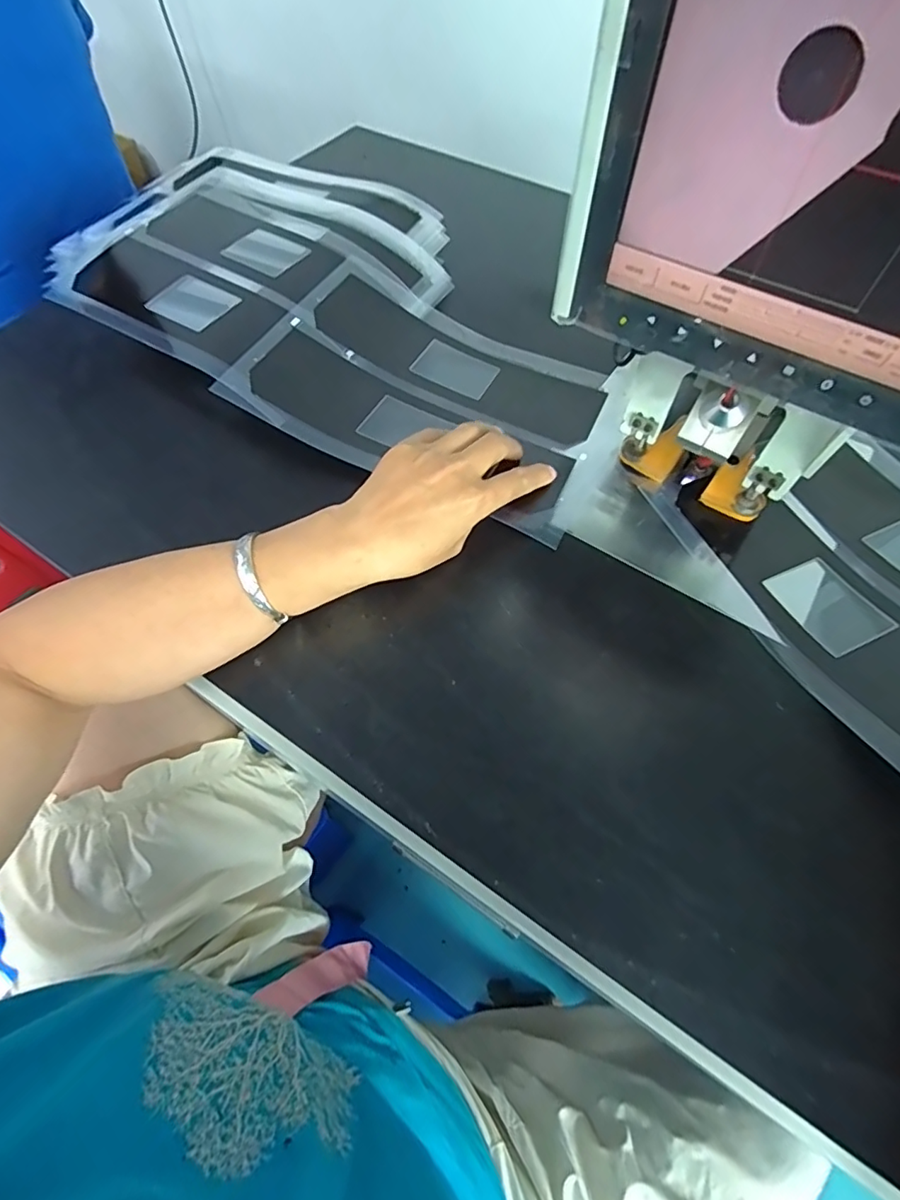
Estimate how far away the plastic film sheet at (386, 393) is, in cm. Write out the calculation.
Endpoints: (221, 376), (562, 536)
Actual size ≈ 32.2 cm
Apparent size = √((562 - 221)² + (536 - 376)²) = 377 px
Focal length ≈ 540 px
Distance = focal length · actual size / apparent size = 540 · 32.2 / 377 = 46.1 cm
